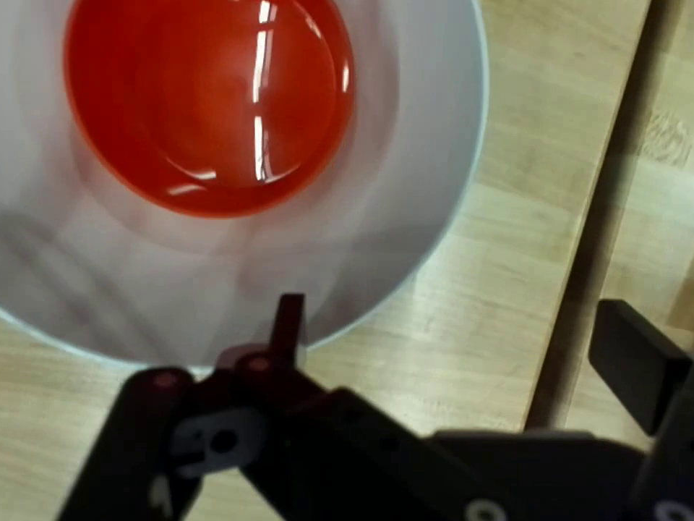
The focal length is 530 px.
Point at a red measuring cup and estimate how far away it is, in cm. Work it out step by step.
Pixel: (210, 108)
Edge pixels: (72, 108), (353, 108)
Size in the image = 353 - 72 = 281 px
Physical size ≈ 11.0 cm
Depth = focal length · physical size / size in the image = 530 · 11.0 / 281 = 20.7 cm
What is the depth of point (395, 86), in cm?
20.7
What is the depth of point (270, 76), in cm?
22.6
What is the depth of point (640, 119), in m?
0.267
